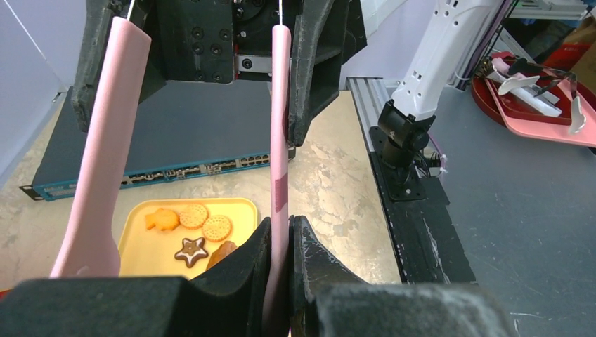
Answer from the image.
<question>camera to the spot at pixel (48, 129) distance pls</question>
<answer>25.6in</answer>
<question>Work out how far the spot at pixel (320, 24) is from the camera's viewpoint.</question>
<answer>4.9in</answer>
<question>What's the depth of the spot at pixel (338, 188) in this frame?</question>
<answer>23.1in</answer>
<question>distance the spot at pixel (438, 134) and the pink tray at (540, 129)</question>
<answer>8.4in</answer>
<question>What's the depth to the pink tray at (540, 129)?</question>
<answer>25.8in</answer>
